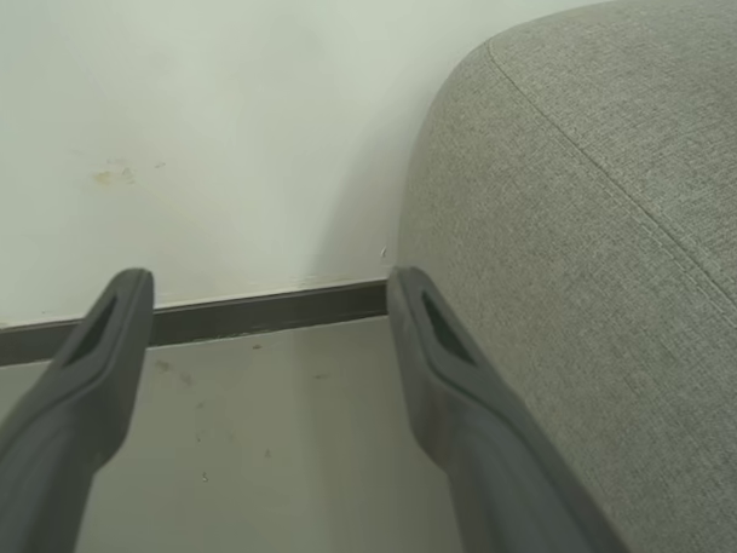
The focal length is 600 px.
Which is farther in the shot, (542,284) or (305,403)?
(305,403)

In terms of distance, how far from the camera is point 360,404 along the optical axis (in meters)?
0.582

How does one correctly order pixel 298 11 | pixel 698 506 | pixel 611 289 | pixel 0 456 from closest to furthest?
pixel 0 456, pixel 698 506, pixel 611 289, pixel 298 11

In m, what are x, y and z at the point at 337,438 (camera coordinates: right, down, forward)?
(-0.030, 0.152, 0.554)

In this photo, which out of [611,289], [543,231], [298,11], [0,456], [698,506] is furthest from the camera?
[298,11]

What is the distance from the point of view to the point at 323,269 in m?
0.612

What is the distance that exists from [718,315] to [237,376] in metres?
0.479

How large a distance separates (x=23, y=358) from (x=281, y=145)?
0.376 m

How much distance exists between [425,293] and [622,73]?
25.7 centimetres

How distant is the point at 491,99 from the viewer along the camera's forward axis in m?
0.355

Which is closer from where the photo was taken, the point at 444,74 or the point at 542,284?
the point at 542,284

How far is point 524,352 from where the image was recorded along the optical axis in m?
0.290

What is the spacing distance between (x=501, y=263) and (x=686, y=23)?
0.552 feet

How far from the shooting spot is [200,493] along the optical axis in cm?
50.8

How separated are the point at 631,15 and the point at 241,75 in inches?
10.78

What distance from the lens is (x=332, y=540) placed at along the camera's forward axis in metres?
0.480

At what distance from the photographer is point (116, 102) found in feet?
1.486

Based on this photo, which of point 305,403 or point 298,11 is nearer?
point 298,11

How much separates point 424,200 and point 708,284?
23.4cm

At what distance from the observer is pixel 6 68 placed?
0.416 meters

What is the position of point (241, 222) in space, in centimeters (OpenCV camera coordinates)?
(-12.1, -5.3, 55.3)

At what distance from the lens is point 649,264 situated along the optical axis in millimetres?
234

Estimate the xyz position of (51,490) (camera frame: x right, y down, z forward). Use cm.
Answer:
(-3.7, 2.6, 6.5)
